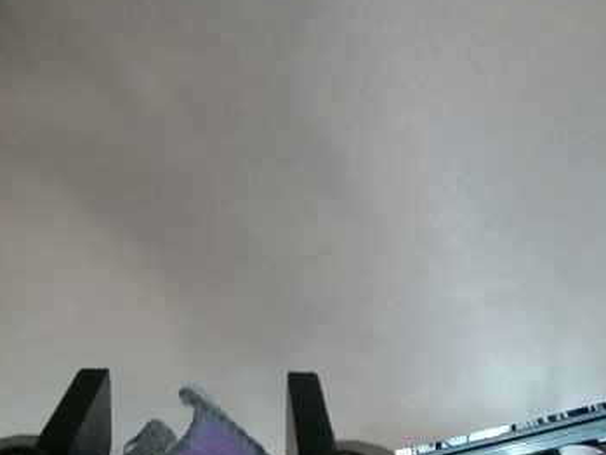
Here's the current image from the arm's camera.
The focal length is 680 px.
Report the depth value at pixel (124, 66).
The camera is 27.1 centimetres from pixel (124, 66).

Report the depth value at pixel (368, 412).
The camera is 96.7 centimetres from pixel (368, 412).

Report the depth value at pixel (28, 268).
The camera is 40.2 centimetres from pixel (28, 268).

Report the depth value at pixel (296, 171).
The camera is 37.1 centimetres from pixel (296, 171).

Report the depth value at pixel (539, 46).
The camera is 32.2 centimetres from pixel (539, 46).

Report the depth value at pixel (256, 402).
The camera is 79.3 centimetres from pixel (256, 402).

